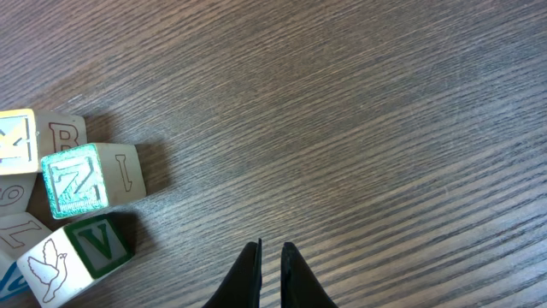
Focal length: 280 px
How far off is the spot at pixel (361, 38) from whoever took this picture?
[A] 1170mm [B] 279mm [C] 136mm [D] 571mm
[C] 136mm
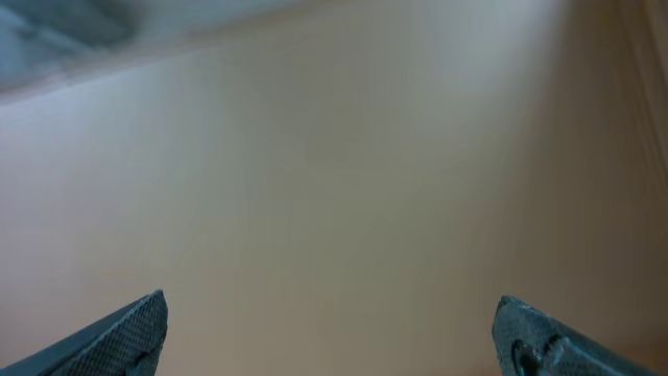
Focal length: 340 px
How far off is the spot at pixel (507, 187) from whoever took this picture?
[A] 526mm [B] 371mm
[A] 526mm
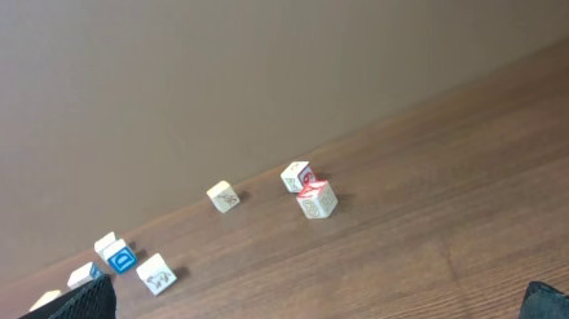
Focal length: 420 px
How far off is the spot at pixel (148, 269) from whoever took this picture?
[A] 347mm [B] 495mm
[B] 495mm
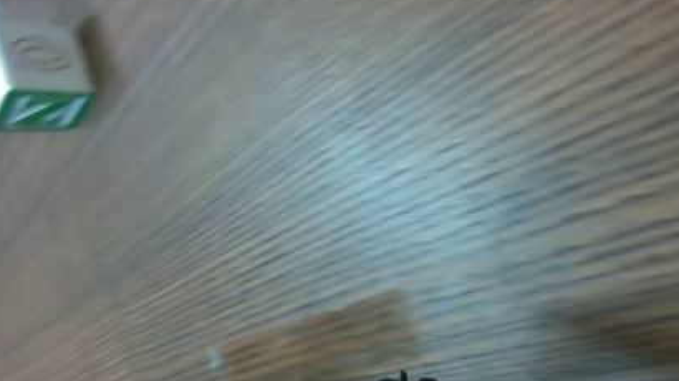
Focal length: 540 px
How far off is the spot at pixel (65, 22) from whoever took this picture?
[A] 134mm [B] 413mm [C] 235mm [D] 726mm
[C] 235mm
